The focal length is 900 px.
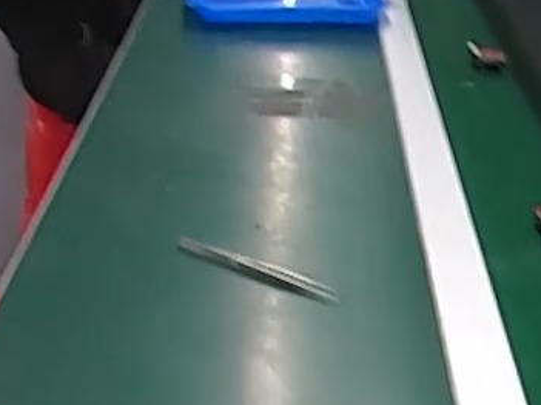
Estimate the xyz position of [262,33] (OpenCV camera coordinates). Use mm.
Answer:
(-9, -193, 1026)

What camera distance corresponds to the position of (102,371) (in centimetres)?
53.7

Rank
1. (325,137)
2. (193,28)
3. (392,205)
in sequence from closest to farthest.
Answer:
(392,205), (325,137), (193,28)

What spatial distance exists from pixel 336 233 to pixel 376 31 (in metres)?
0.340

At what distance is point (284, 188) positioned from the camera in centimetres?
73.2

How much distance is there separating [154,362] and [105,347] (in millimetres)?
38

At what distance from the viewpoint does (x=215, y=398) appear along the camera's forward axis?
51.8 cm

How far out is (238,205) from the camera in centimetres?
70.6

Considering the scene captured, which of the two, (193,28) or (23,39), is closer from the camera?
(193,28)

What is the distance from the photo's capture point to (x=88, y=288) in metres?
0.624

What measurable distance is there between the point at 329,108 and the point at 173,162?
0.585ft

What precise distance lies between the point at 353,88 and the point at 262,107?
0.097m

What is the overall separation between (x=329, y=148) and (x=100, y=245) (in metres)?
0.236

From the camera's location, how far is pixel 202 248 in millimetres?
654

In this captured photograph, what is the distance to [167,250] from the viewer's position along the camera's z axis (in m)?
0.657

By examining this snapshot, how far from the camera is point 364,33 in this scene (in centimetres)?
102.8

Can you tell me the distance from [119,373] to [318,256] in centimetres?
25.8

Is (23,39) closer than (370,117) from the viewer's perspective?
No

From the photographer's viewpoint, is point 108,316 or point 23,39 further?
point 23,39

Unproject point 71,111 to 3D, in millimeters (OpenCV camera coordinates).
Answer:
(-331, -151, 1500)

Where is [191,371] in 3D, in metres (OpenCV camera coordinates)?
(-0.047, 0.101, 0.536)

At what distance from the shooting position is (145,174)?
0.763 metres

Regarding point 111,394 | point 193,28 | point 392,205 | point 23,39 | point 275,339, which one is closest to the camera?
point 111,394
